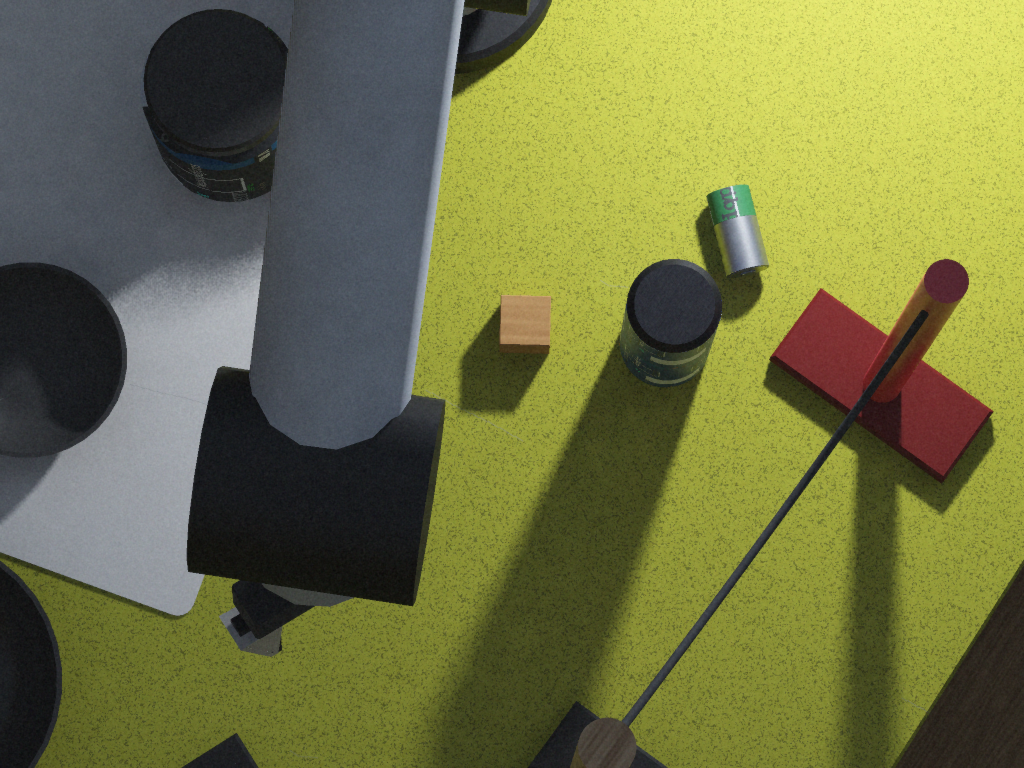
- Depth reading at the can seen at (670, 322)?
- 7.2 ft
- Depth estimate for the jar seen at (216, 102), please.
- 7.3 ft
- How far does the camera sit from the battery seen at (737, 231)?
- 7.6 ft
